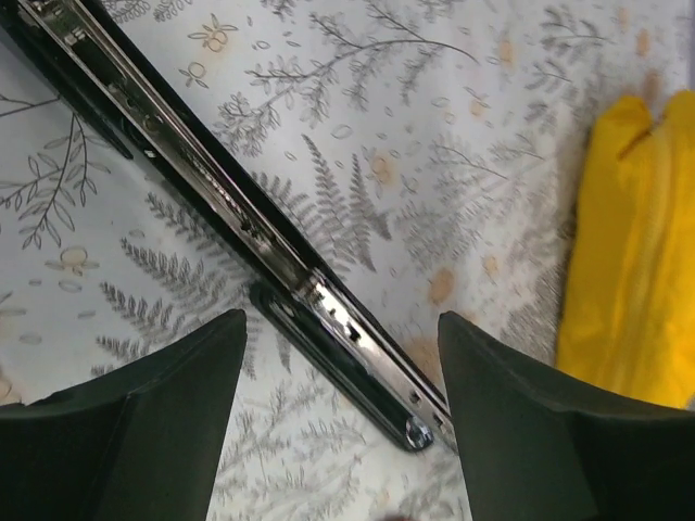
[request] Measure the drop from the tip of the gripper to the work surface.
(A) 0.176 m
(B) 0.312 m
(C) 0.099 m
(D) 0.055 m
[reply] D
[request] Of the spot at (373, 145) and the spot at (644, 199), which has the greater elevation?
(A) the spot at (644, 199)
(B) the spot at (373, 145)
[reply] A
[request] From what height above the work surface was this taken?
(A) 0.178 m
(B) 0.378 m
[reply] A
